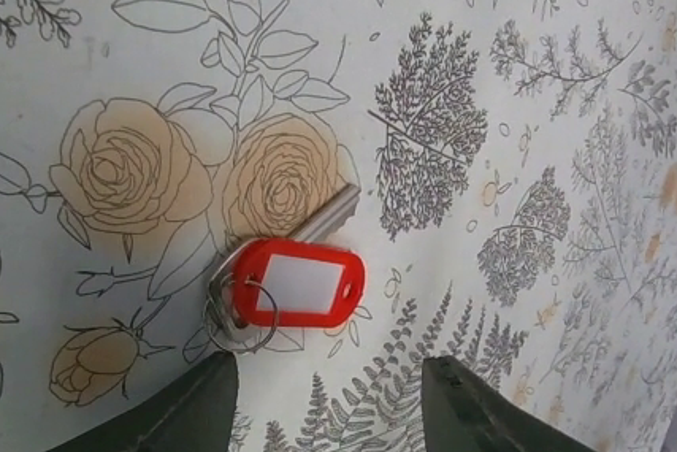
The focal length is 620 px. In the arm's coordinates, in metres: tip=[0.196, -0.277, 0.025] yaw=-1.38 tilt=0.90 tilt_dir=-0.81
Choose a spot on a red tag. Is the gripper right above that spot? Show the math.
Red tag: pixel (313, 281)
Going straight down, the gripper lands at: (272, 343)
Offset right in the picture ≈ 0.011 m
Offset up in the picture ≈ 0.015 m
Picture right, in the arm's axes = (cos(yaw), sin(yaw)) = (cos(-1.38), sin(-1.38)) = (0.190, -0.982)
Picture up, in the arm's axes = (-sin(yaw), cos(yaw)) = (0.982, 0.190)
Move = offset right * picture right + offset up * picture up = 0.011 * (0.190, -0.982) + 0.015 * (0.982, 0.190) = (0.017, -0.008) m
Target = tip + move = (0.196, -0.277) + (0.017, -0.008) = (0.213, -0.285) m
Length of the move = sqrt(0.017^2 + (-0.008)^2) = 0.019 m
Lined up (within 0.02 m)? 0.019 < 0.02, so yes
